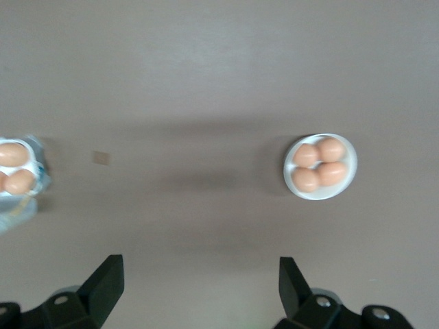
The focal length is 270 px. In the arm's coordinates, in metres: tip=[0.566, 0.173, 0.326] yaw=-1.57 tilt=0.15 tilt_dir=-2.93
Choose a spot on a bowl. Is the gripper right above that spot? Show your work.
Bowl: pixel (347, 147)
Where the gripper would land: (207, 150)
Offset right in the image ≈ 0.242 m
Offset up in the image ≈ 0.008 m
Image right, in the arm's axes = (cos(yaw), sin(yaw)) = (cos(-1.57), sin(-1.57)) = (0.001, -1.000)
Image up, in the arm's axes = (-sin(yaw), cos(yaw)) = (1.000, 0.001)
Move = offset right × image right + offset up × image up = 0.242 × (0.001, -1.000) + 0.008 × (1.000, 0.001) = (0.008, -0.242) m
Target = tip + move = (0.566, 0.173) + (0.008, -0.242) = (0.574, -0.069) m
Distance to move = √(0.008² + (-0.242)²) = 0.242 m
Lined up (within 0.02 m)? 0.242 ≥ 0.02, so no
